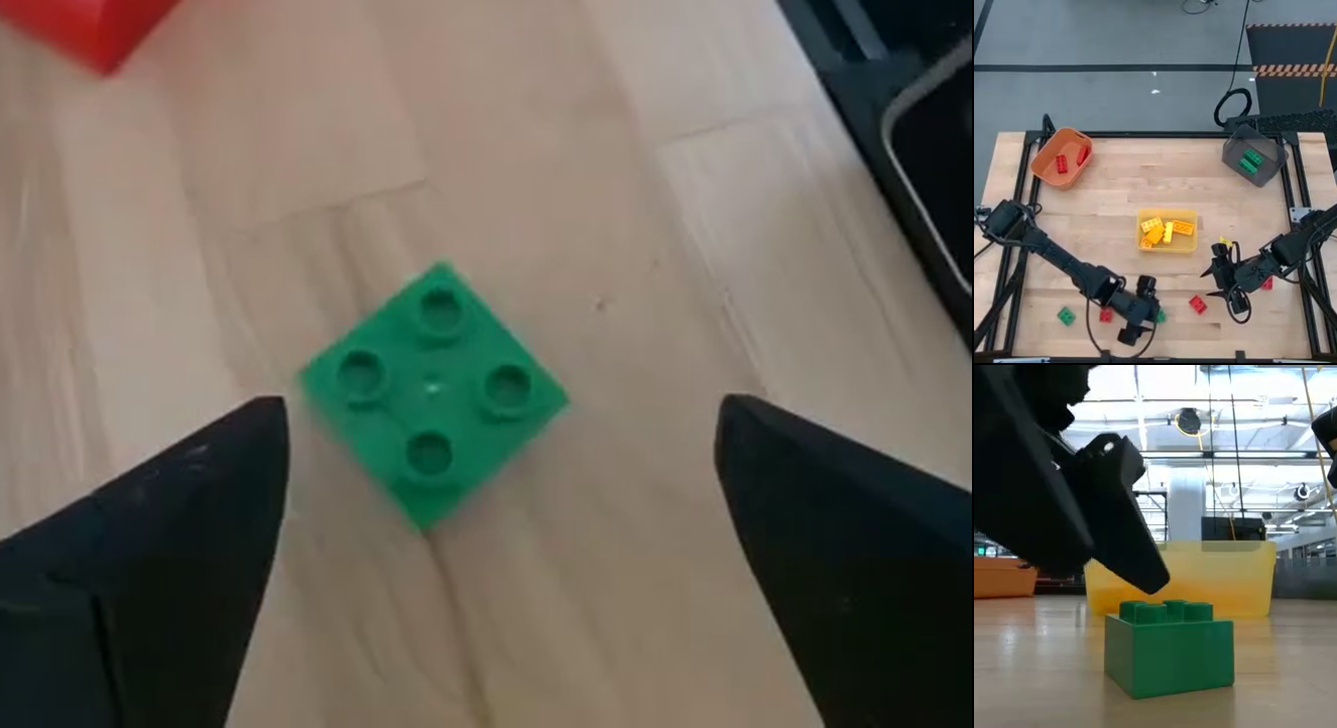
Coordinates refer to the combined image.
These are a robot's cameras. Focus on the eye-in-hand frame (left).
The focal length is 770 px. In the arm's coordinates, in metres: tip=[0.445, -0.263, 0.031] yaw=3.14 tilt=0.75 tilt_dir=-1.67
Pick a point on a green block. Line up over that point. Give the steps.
Green block: pixel (435, 395)
Going straight down, the gripper lands at: (487, 461)
Error right in the image ≈ -0.008 m
Error up in the image ≈ 0.011 m
Image right, in the arm's axes = (cos(yaw), sin(yaw)) = (cos(3.14), sin(3.14)) = (-1.000, 0.002)
Image up, in the arm's axes = (-sin(yaw), cos(yaw)) = (-0.002, -1.000)
Move = error right × image right + error up × image up = -0.008 × (-1.000, 0.002) + 0.011 × (-0.002, -1.000) = (0.008, -0.011) m
Target = tip + move = (0.445, -0.263) + (0.008, -0.011) = (0.453, -0.274) m
Length of the move = √(0.008² + (-0.011)²) = 0.014 m
Lined up before moving (within 0.02 m)? 0.014 < 0.02, so yes
